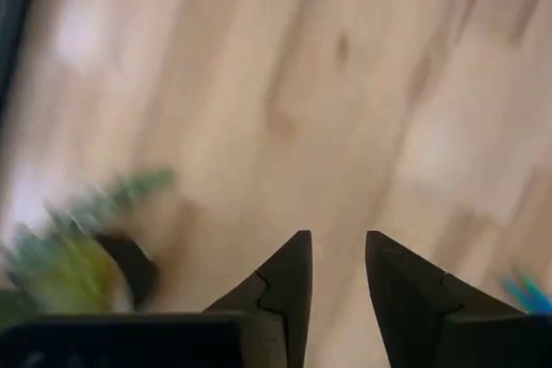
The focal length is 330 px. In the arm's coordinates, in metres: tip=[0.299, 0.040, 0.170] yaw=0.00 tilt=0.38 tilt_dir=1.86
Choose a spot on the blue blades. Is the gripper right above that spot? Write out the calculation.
Blue blades: at (525, 288)
Spot straight below the gripper: (345, 214)
Offset right in the image ≈ 0.142 m
Offset up in the image ≈ -0.058 m
Image right, in the arm's axes = (cos(yaw), sin(yaw)) = (cos(0.00), sin(0.00)) = (1.000, 0.000)
Image up, in the arm's axes = (-sin(yaw), cos(yaw)) = (0.000, 1.000)
Move = offset right × image right + offset up × image up = 0.142 × (1.000, 0.000) + (-0.058) × (0.000, 1.000) = (0.142, -0.058) m
Target = tip + move = (0.299, 0.040) + (0.142, -0.058) = (0.441, -0.018) m
Distance to move = √(0.142² + (-0.058)²) = 0.153 m
Lined up (within 0.02 m)? 0.153 ≥ 0.02, so no
